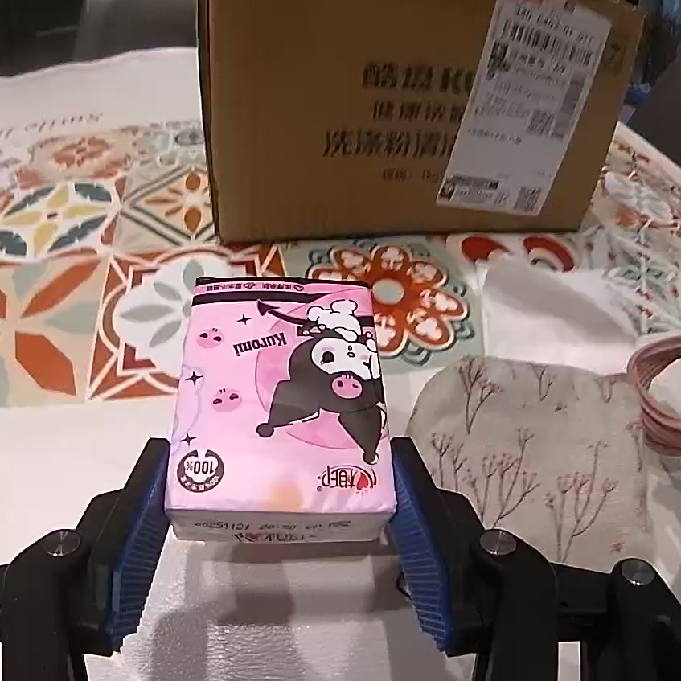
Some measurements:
(1) To keep a napkin apart from the patterned tile cloth near (9,276), which side of the photo, left or right, should it be placed on?
Solution: Right
(2) Suppose the image were accidentally flipped left-to-right. On which side of centre would the patterned tile cloth near (9,276) then be, right or left?
Solution: Right
